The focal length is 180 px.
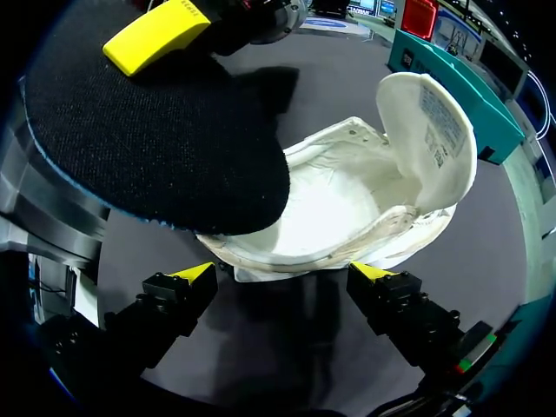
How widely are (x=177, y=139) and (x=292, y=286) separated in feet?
0.544

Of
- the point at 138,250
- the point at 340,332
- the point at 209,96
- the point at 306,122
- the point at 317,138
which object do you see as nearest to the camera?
the point at 209,96

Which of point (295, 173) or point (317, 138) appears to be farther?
point (295, 173)

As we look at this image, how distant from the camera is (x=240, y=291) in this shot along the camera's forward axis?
6.68 inches

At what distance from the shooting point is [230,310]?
0.161m

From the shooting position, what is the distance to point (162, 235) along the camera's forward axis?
198mm

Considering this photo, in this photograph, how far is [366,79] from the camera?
335mm

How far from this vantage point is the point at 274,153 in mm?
97

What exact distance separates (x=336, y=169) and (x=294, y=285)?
0.118 metres

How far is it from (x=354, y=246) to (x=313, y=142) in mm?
78

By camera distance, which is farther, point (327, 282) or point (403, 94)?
point (327, 282)

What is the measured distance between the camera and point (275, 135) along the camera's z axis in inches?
10.12

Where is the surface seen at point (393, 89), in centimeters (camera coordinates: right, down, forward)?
(5.9, -5.9, 7.2)

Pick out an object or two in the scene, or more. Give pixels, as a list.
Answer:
- shoe [348,216]

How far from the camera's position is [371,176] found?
0.494ft

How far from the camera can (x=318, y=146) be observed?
0.131 m

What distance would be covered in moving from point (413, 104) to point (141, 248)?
312mm

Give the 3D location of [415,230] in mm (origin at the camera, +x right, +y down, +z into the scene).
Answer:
(117, 27, 129)
